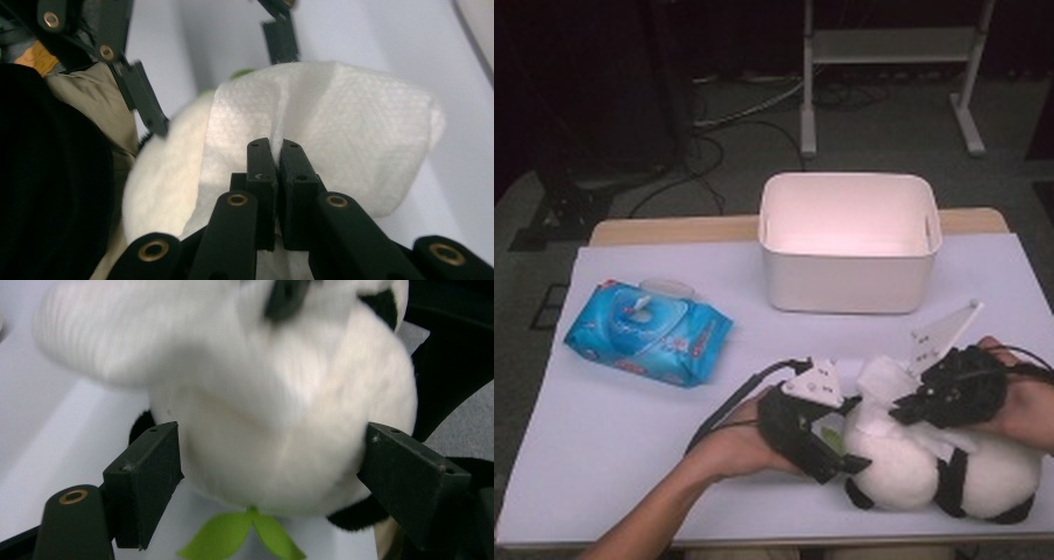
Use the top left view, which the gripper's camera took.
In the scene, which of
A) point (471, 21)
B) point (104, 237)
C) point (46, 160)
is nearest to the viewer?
point (471, 21)

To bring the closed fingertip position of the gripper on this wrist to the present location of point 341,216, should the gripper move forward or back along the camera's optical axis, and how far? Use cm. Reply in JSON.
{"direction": "back", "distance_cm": 5.1}

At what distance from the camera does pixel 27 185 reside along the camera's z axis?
0.253m

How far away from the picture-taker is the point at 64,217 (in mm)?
269

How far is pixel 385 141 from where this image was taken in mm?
98

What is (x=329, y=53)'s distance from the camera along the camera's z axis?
0.251 metres

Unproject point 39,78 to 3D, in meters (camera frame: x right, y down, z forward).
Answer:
(-0.268, -0.079, 0.325)

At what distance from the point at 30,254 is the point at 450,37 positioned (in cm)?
46.8

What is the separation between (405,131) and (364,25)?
0.674 ft

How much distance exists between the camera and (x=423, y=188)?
0.213 meters

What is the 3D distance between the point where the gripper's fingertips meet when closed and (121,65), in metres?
0.080

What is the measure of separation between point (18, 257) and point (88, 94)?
0.199 m

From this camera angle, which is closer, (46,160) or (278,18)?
(278,18)

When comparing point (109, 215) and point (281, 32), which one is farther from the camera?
point (109, 215)

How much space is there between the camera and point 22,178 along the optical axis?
25.2 cm

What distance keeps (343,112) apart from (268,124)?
31 mm

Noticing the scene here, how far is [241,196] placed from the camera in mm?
70

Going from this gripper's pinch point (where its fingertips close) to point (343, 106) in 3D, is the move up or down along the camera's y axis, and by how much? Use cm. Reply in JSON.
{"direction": "up", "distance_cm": 2.0}

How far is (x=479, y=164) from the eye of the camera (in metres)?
0.216

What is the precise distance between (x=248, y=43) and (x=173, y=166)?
0.634 feet

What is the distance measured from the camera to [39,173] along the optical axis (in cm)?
26.4

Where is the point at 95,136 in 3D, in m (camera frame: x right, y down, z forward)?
(-0.196, -0.004, 0.328)

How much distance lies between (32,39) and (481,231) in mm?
1514

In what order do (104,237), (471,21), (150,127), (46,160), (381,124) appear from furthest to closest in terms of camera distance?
(104,237) > (46,160) > (471,21) > (150,127) > (381,124)

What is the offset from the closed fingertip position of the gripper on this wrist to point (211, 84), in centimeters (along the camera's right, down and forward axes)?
(-4.3, -6.0, 13.5)

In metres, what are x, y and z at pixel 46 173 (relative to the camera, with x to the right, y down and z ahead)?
(-0.215, 0.036, 0.268)

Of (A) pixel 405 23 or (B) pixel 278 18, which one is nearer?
(B) pixel 278 18
